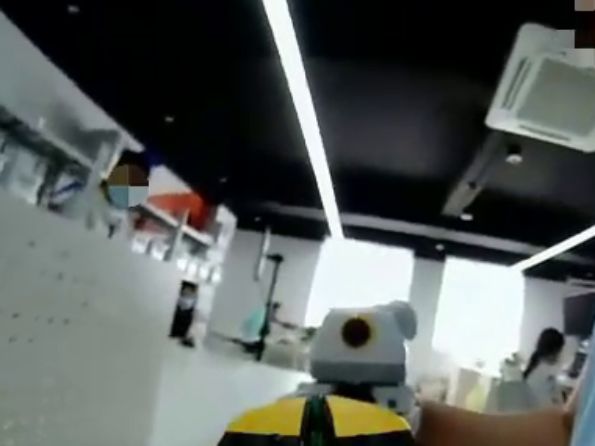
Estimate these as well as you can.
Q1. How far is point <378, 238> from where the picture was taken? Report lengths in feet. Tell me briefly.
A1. It's about 17.2 ft away.

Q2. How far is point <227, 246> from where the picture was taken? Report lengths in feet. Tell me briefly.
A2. It's about 17.4 ft away.

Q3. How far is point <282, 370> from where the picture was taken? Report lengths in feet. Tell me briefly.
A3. It's about 5.8 ft away.

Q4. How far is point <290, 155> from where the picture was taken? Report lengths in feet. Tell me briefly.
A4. It's about 11.6 ft away.

